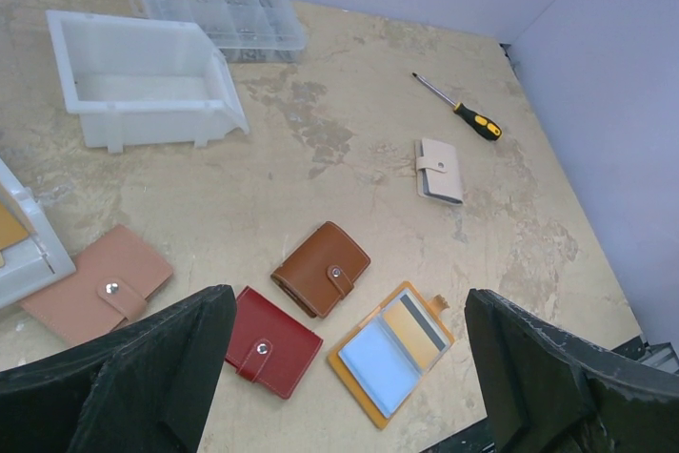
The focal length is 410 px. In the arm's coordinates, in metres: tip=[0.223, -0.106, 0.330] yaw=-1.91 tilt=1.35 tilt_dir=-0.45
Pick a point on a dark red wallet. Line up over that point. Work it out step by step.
Dark red wallet: at (273, 348)
Spot straight below the gripper: (218, 389)
Gap right in the picture ≈ 0.045 m
Gap up in the picture ≈ 0.040 m
Picture right, in the arm's axes = (cos(yaw), sin(yaw)) = (cos(-1.91), sin(-1.91)) = (-0.333, -0.943)
Picture up, in the arm's axes = (-sin(yaw), cos(yaw)) = (0.943, -0.333)
Move = gap right × picture right + gap up × picture up = 0.045 × (-0.333, -0.943) + 0.040 × (0.943, -0.333) = (0.023, -0.056) m
Target = tip + move = (0.223, -0.106) + (0.023, -0.056) = (0.246, -0.162) m
Length of the move = √(0.023² + (-0.056)²) = 0.061 m
Lined up before the move (within 0.02 m)? 0.061 ≥ 0.02, so no
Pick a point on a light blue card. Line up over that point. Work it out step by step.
Light blue card: at (371, 355)
Spot straight below the gripper: (218, 389)
Gap right in the picture ≈ 0.166 m
Gap up in the picture ≈ 0.046 m
Picture right, in the arm's axes = (cos(yaw), sin(yaw)) = (cos(-1.91), sin(-1.91)) = (-0.333, -0.943)
Picture up, in the arm's axes = (-sin(yaw), cos(yaw)) = (0.943, -0.333)
Move = gap right × picture right + gap up × picture up = 0.166 × (-0.333, -0.943) + 0.046 × (0.943, -0.333) = (-0.012, -0.172) m
Target = tip + move = (0.223, -0.106) + (-0.012, -0.172) = (0.211, -0.278) m
Length of the move = √((-0.012)² + (-0.172)²) = 0.172 m
Lined up before the move (within 0.02 m)? 0.172 ≥ 0.02, so no
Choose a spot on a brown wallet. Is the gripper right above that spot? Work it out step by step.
Brown wallet: at (321, 269)
Spot straight below the gripper: (218, 389)
Gap right in the picture ≈ 0.091 m
Gap up in the picture ≈ 0.136 m
Picture right, in the arm's axes = (cos(yaw), sin(yaw)) = (cos(-1.91), sin(-1.91)) = (-0.333, -0.943)
Picture up, in the arm's axes = (-sin(yaw), cos(yaw)) = (0.943, -0.333)
Move = gap right × picture right + gap up × picture up = 0.091 × (-0.333, -0.943) + 0.136 × (0.943, -0.333) = (0.098, -0.131) m
Target = tip + move = (0.223, -0.106) + (0.098, -0.131) = (0.321, -0.237) m
Length of the move = √(0.098² + (-0.131)²) = 0.164 m
Lined up (within 0.02 m)? 0.164 ≥ 0.02, so no
